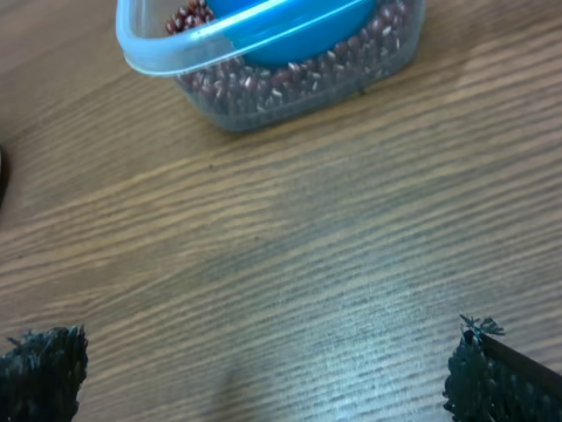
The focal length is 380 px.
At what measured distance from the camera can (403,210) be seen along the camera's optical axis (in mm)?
166

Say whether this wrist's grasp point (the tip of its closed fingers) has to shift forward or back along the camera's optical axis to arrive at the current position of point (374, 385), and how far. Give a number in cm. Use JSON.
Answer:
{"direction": "forward", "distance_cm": 4.0}

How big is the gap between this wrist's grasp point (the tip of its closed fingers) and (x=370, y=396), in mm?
59

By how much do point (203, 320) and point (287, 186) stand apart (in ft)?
0.247

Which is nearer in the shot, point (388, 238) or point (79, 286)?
point (388, 238)

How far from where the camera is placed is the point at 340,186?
0.182 meters

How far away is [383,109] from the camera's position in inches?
7.81

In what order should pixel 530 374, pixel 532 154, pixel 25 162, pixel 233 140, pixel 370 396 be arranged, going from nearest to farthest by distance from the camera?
pixel 530 374, pixel 370 396, pixel 532 154, pixel 233 140, pixel 25 162

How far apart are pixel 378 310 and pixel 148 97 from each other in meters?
0.218

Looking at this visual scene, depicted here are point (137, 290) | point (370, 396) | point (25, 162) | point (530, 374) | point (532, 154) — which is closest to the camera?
point (530, 374)

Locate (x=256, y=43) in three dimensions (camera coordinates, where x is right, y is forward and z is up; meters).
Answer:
(-0.010, 0.151, 0.067)

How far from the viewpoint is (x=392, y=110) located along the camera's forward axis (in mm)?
196

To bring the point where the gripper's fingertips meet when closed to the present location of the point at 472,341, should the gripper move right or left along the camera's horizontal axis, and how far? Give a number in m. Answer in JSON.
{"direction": "right", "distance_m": 0.047}

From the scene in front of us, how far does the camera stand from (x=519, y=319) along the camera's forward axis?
132mm

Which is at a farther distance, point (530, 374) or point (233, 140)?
point (233, 140)

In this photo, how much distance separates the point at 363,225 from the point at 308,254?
0.027 m

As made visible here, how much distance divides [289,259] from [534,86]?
140 millimetres

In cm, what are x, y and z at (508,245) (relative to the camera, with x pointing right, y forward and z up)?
(8.7, 14.6, -1.3)

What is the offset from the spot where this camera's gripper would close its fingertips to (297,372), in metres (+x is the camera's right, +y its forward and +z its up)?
(0.009, 0.049, -0.027)

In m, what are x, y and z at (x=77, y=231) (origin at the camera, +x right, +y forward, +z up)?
(-0.120, 0.220, -0.012)

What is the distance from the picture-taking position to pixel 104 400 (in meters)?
0.161

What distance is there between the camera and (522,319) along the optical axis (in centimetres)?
13.2

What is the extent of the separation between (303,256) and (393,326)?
48 millimetres

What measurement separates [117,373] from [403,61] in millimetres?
204

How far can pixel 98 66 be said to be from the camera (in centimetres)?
31.8

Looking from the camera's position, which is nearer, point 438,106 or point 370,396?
point 370,396

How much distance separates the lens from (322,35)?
0.163 metres
